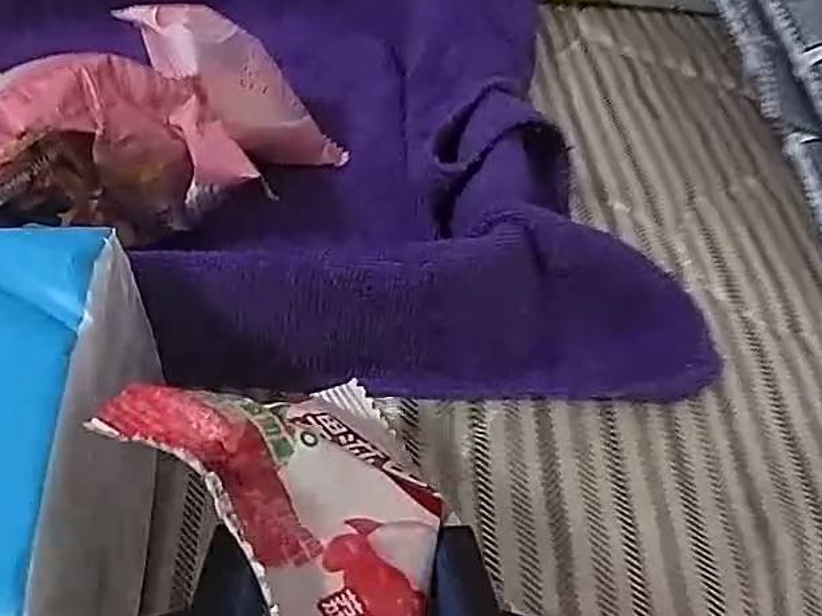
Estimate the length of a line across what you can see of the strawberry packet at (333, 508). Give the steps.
Physical size ≈ 2.8 cm
Opposite edges: (256, 573), (403, 452)
Apparent size = √((403 − 256)² + (573 − 452)²) = 190 px
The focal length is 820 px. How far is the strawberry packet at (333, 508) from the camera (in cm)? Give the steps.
Distance = focal length × physical size ÷ apparent size = 820 × 2.8 ÷ 190 = 12.1 cm
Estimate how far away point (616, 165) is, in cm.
25.8
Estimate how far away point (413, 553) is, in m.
0.113
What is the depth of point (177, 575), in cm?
16.5
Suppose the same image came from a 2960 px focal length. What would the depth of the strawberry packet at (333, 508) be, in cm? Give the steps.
Distance = focal length × physical size ÷ apparent size = 2960 × 2.8 ÷ 190 = 43.6 cm
